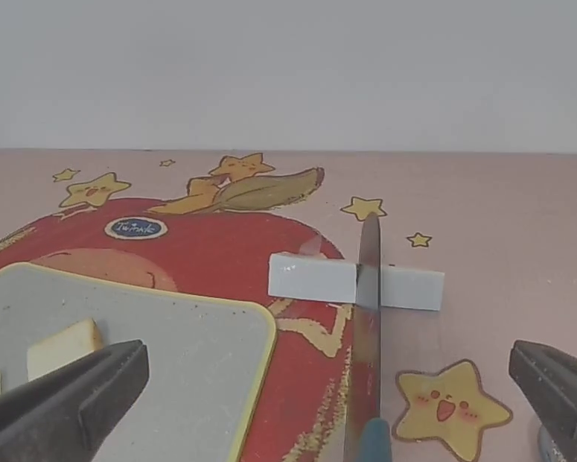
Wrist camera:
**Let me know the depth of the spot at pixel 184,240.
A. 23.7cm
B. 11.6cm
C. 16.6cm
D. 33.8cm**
D.

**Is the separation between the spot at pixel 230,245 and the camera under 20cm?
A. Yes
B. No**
B.

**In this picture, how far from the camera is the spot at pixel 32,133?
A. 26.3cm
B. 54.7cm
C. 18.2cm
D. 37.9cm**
B.

